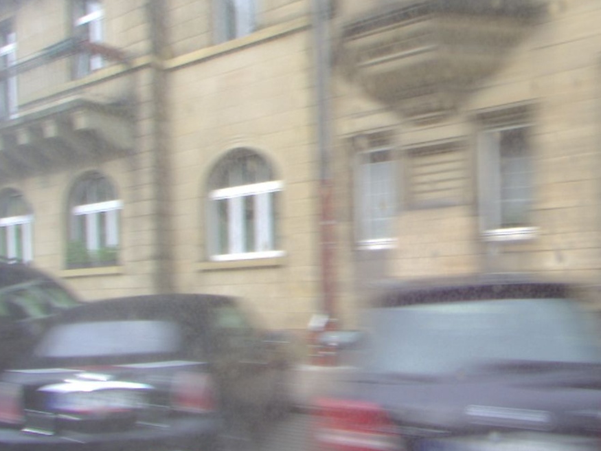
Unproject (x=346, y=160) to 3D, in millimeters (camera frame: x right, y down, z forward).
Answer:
(752, -986, 10946)

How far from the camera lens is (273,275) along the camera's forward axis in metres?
11.9

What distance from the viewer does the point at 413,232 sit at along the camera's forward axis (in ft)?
32.5

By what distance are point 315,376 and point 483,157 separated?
3852mm

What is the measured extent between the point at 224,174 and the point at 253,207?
3.38 feet

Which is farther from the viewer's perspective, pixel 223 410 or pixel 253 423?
pixel 253 423

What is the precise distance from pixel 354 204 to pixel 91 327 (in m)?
6.22

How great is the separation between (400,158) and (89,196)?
856cm

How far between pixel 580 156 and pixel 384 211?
3434 mm

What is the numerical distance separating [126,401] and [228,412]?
2.17ft

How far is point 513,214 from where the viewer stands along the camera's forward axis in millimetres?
9482

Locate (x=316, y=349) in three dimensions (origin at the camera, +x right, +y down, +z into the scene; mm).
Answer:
(267, 1908, 10896)

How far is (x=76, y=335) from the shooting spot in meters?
5.22

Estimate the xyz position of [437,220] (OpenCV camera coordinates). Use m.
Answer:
(1.97, -0.09, 9.65)

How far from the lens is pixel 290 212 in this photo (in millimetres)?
11650

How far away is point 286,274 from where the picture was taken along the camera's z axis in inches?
459

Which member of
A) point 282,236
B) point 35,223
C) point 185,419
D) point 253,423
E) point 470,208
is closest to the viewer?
point 185,419

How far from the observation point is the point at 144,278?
44.8 ft

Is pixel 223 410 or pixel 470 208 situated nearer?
pixel 223 410

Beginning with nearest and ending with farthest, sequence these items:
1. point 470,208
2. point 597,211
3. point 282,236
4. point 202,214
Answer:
point 597,211, point 470,208, point 282,236, point 202,214

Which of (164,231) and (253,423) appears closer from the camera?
(253,423)

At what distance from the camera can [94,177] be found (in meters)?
15.4

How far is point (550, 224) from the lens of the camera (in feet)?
27.6
